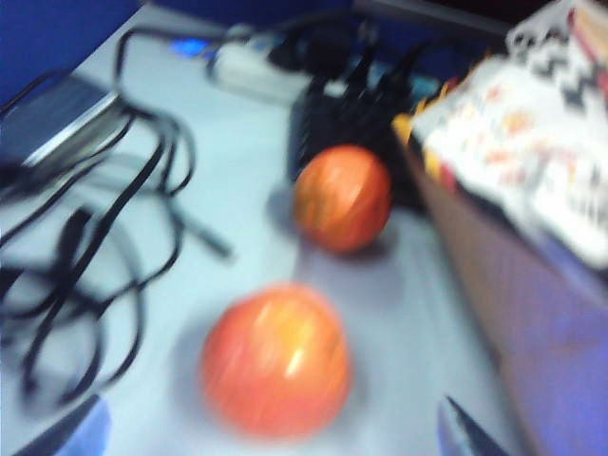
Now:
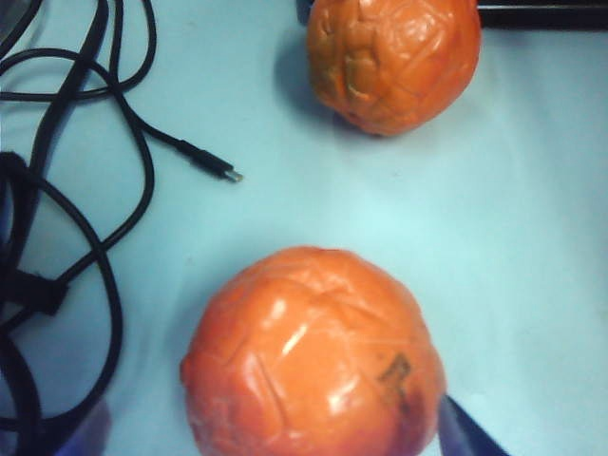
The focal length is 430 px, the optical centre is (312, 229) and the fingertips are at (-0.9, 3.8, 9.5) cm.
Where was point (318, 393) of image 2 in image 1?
[292, 346]
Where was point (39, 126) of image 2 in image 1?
[116, 200]
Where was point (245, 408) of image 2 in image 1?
[250, 352]
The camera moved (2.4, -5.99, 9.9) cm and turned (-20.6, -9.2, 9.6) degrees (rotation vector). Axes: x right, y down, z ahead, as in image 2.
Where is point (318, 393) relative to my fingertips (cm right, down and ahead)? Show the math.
Match in image 1: (292, 346)
Lens distortion: small
Without the rotation = (292, 346) rotated by (20.6, 9.2, -9.6) degrees = (368, 185)
Parallax in y = 185 − 393 = -208 px
Pixels from centre = 185 − 229 = -44 px
Depth = (focal length × move down − pixels from centre × move ahead) ÷ parallax = (430 × (-5.99) − (-44) × 9.9) ÷ (-208) = (-2575.7 − (-435.6)) ÷ (-208) = -2140.1 ÷ (-208) = 10.3 cm
Right of the camera = (x − centre x) × depth ÷ focal length = (318 − 312) × 10.3 ÷ 430 = 0.1 cm
Down from the camera = (y − centre y) × depth ÷ focal length = (393 − 229) × 10.3 ÷ 430 = 3.9 cm
Offset = (right, down, depth) − fingertips = (0.1, 3.9, 10.3) − (-0.9, 3.8, 9.5) = (1.0, 0.1, 0.8) cm
Would closing now pinch that exact spot? maybe
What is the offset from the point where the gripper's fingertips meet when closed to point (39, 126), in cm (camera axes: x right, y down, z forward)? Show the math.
Match in image 1: (116, 200)
Lens distortion: small
Without the rotation = (116, 200) rotated by (20.6, 9.2, -9.6) degrees = (168, 71)
Parallax in x = 168 − 39 = 129 px
Pixels from centre = 168 − 312 = -144 px
Depth = (focal length × move right − pixels from centre × move ahead) ÷ parallax = (430 × 2.4 − (-144) × 9.9) ÷ 129 = (1032 − (-1425.6)) ÷ 129 = 2457.6 ÷ 129 = 19.1 cm
Right of the camera = (x − centre x) × depth ÷ focal length = (39 − 312) × 19.1 ÷ 430 = -12.1 cm
Down from the camera = (y − centre y) × depth ÷ focal length = (126 − 229) × 19.1 ÷ 430 = -4.6 cm
Offset = (right, down, depth) − fingertips = (-12.1, -4.6, 19.1) − (-0.9, 3.8, 9.5) = (-11.2, -8.4, 9.6) cm
Would closing now pinch that exact spot? no
